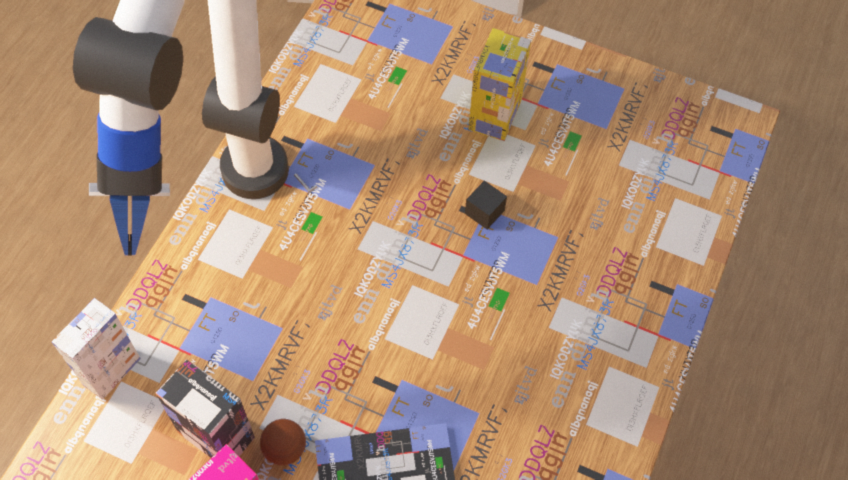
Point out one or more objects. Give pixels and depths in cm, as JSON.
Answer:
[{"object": "ball", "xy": [282, 442], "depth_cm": 151.8}, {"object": "box", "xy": [205, 411], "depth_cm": 143.2}]

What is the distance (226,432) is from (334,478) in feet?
0.594

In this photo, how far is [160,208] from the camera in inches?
105.88

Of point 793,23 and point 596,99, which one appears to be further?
point 793,23

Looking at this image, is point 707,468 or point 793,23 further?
point 793,23

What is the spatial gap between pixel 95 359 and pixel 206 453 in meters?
0.210

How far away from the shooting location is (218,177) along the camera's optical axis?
1804 millimetres

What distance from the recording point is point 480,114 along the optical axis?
180.8 cm

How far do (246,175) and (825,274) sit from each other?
1.560 metres

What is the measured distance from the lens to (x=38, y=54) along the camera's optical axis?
291.5cm

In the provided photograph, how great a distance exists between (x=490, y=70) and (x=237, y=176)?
449 mm

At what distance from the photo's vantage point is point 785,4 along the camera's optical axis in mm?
3049

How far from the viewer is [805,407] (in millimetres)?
2466

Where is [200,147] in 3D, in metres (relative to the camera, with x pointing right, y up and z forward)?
(-0.580, 0.240, 2.779)

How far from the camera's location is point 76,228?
2.657 metres

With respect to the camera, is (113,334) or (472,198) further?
(472,198)

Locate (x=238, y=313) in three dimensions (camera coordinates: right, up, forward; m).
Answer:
(-0.292, -0.116, 1.684)

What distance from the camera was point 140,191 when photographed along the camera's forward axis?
131.4 cm
